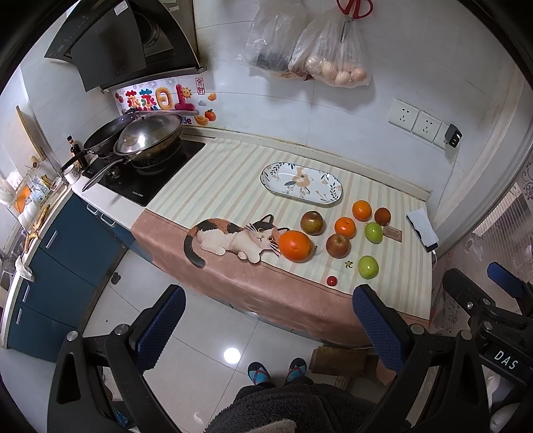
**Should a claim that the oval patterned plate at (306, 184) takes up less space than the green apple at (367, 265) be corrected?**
Yes.

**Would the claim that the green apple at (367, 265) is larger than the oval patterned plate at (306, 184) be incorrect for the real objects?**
Yes.

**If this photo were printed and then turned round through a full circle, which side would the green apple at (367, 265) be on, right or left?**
Right.

